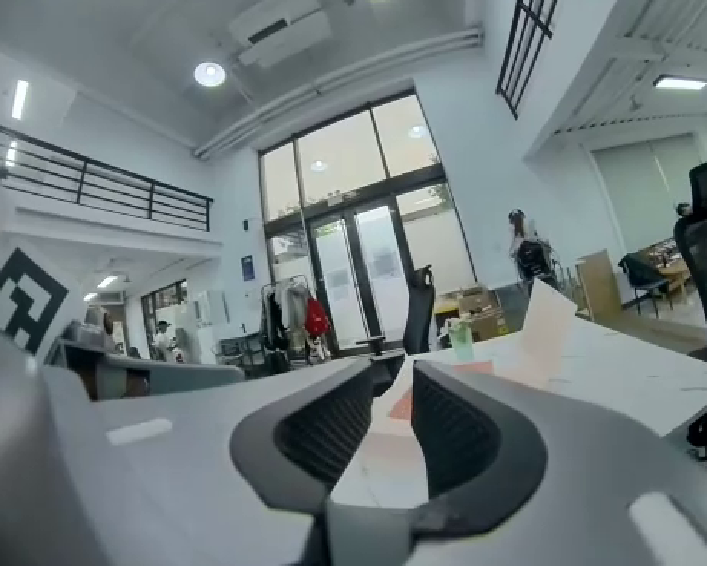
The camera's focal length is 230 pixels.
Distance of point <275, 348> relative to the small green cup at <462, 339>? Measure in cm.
354 cm
